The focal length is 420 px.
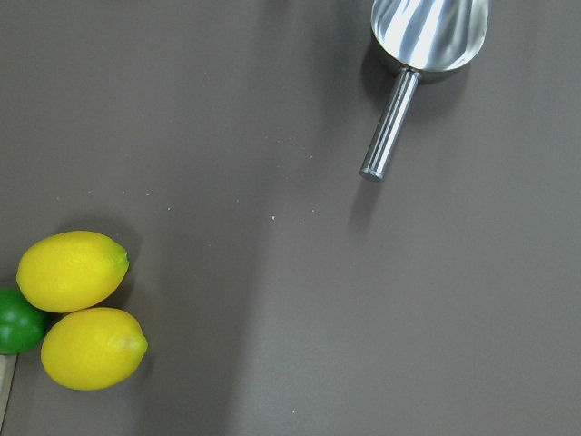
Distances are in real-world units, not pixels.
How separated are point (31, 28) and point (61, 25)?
1.18 inches

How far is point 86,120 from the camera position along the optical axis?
39.5cm

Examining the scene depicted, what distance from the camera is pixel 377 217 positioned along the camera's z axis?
1.241 ft

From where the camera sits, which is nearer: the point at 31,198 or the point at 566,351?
the point at 566,351

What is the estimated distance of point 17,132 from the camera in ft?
1.305

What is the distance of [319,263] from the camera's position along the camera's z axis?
0.379 m

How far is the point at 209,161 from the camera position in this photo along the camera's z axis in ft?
1.272

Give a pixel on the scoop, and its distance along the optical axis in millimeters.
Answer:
(427, 33), 361 millimeters

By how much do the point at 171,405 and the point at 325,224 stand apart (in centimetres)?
21.6

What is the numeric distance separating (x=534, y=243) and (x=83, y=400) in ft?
1.411

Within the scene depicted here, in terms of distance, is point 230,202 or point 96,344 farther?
point 230,202

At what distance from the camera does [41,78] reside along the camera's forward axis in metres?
0.399

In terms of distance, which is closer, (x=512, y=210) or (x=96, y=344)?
(x=96, y=344)

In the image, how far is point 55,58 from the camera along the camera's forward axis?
0.399m

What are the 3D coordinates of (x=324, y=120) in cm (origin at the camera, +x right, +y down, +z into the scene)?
(3.0, -8.8, 38.4)

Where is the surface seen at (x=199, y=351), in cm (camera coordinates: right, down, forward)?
(-8.4, 12.2, 38.1)

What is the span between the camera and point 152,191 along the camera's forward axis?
38.9 centimetres

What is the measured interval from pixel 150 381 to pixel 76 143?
9.10 inches
